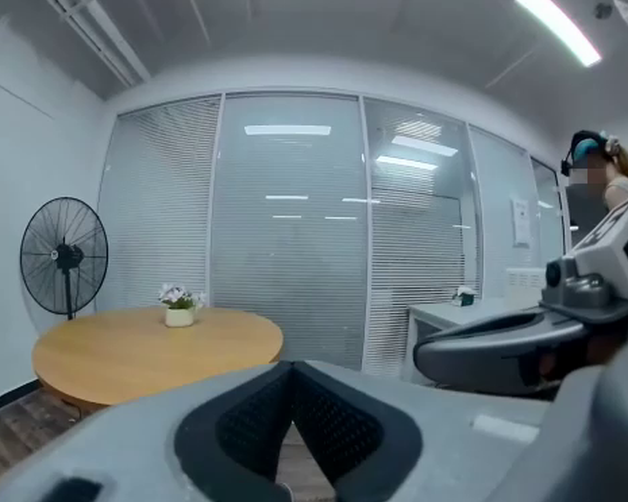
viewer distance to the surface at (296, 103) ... 1.354 meters
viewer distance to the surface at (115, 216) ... 1.123 meters
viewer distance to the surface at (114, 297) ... 1.095 meters
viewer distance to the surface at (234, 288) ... 1.247 meters
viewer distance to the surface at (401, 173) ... 1.454 meters
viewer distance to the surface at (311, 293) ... 1.323 meters
